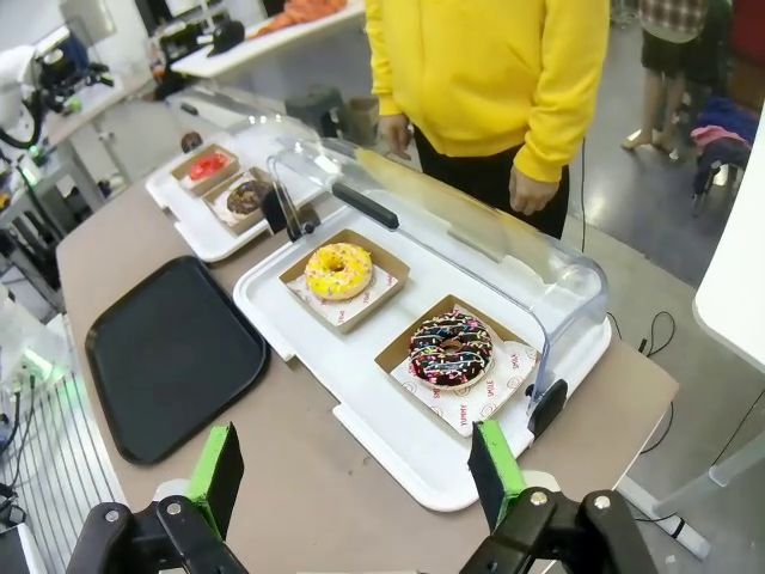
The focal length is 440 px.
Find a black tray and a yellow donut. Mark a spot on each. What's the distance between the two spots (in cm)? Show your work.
Black tray: pixel (173, 353), depth ≈ 59.7 cm
Yellow donut: pixel (338, 272), depth ≈ 58.3 cm
Offset across the image ≈ 27.5 cm
Depth offset = 59.7 - 58.3 = 1.4 cm
Straight-line distance = √(offset across the image² + depth offset²) = √(27.5² + 1.4²) = 27.5 cm
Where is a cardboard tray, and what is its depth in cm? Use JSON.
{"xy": [384, 260], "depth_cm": 59.6}
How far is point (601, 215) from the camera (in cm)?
168.2
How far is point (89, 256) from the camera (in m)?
0.82
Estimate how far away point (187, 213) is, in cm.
80.8
